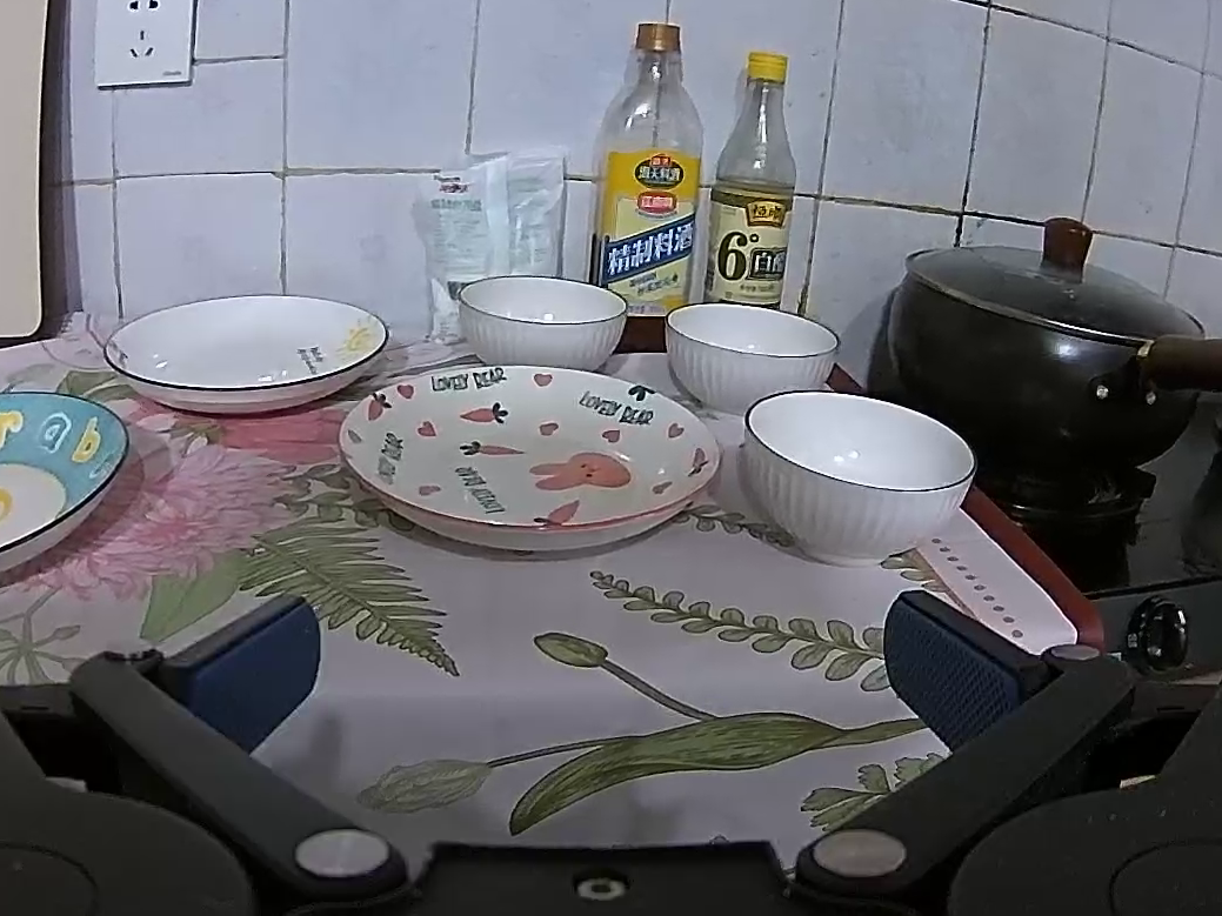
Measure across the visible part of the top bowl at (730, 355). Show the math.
True size ≈ 11.0 cm
Edge pixels: (668, 352), (832, 368)
Size in pixels = √((832 - 668)² + (368 - 352)²) = 165 px
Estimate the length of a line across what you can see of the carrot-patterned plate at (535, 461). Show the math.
True size ≈ 19.8 cm
Edge pixels: (339, 445), (714, 472)
Size in pixels = √((714 - 339)² + (472 - 445)²) = 376 px
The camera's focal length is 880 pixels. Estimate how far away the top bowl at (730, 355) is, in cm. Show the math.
Depth = focal length × true size / size in pixels = 880 × 11.0 / 165 = 58.7 cm
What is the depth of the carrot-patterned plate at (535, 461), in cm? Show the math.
Depth = focal length × true size / size in pixels = 880 × 19.8 / 376 = 46.3 cm
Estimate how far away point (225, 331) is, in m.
0.647
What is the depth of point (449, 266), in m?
0.684
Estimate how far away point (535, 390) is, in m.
0.558
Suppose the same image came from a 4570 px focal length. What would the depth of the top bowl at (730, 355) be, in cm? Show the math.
Depth = focal length × true size / size in pixels = 4570 × 11.0 / 165 = 304.7 cm
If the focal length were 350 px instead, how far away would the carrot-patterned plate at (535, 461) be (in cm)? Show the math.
Depth = focal length × true size / size in pixels = 350 × 19.8 / 376 = 18.4 cm
